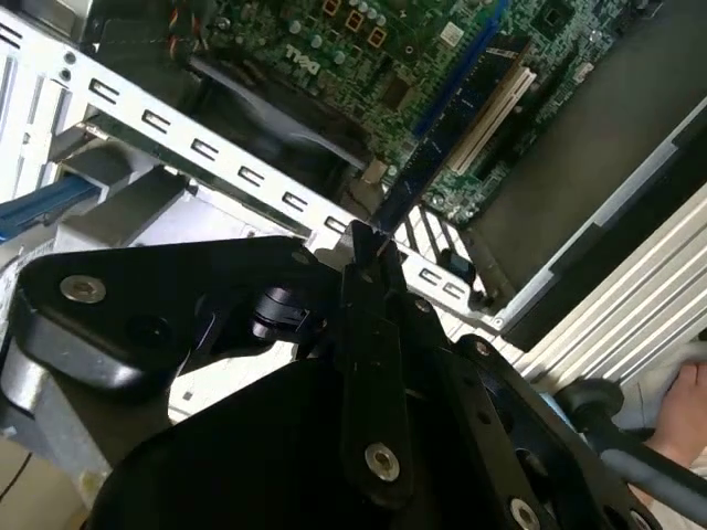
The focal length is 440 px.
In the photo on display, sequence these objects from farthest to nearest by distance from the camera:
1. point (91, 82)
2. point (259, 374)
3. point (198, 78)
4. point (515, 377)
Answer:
point (259, 374), point (198, 78), point (91, 82), point (515, 377)

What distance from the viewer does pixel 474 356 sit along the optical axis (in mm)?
109

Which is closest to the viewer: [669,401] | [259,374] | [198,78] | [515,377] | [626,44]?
[515,377]

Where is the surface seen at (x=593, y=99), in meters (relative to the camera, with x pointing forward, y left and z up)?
(0.299, -0.167, 0.114)

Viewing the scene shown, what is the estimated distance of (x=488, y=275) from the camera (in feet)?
0.96

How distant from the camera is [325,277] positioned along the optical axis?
4.42 inches

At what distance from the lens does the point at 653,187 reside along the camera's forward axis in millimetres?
198

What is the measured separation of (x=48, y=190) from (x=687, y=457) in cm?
85.6

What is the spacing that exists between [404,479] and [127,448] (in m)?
0.04

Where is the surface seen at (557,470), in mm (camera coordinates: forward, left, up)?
(88, -41, -42)

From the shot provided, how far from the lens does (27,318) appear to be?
6.5 cm

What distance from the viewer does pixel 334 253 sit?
136 millimetres

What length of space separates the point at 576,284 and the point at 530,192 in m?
0.12

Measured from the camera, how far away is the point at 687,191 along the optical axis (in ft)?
0.65

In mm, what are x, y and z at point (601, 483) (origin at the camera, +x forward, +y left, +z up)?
(82, -47, -42)

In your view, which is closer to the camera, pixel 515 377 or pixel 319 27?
pixel 515 377

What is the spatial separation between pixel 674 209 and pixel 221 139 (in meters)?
0.21

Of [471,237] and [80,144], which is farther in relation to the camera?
[471,237]

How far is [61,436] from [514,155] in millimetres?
347

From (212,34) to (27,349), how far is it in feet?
0.99

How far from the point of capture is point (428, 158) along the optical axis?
5.67 inches

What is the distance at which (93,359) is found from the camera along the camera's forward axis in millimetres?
65

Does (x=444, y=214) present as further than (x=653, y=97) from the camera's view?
Yes
